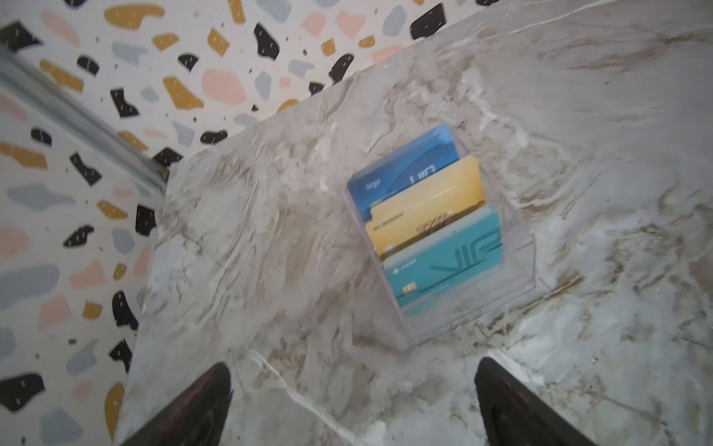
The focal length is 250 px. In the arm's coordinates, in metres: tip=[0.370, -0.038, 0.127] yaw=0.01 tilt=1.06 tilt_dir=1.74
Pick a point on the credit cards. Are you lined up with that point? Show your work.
Credit cards: pixel (443, 255)
Spot straight below the gripper: (396, 387)
Error right in the picture ~ 0.048 m
Error up in the picture ~ 0.074 m
Picture right, in the arm's axes = (cos(yaw), sin(yaw)) = (cos(0.01), sin(0.01)) = (1.000, 0.010)
Picture up, in the arm's axes = (-sin(yaw), cos(yaw)) = (-0.010, 1.000)
Move = error right * picture right + error up * picture up = 0.048 * (1.000, 0.010) + 0.074 * (-0.010, 1.000) = (0.047, 0.074) m
New position = tip + move = (0.370, -0.038) + (0.047, 0.074) = (0.417, 0.036) m
Distance to move = sqrt(0.047**2 + 0.074**2) = 0.088 m
Lined up (within 0.02 m)? 0.088 >= 0.02, so no
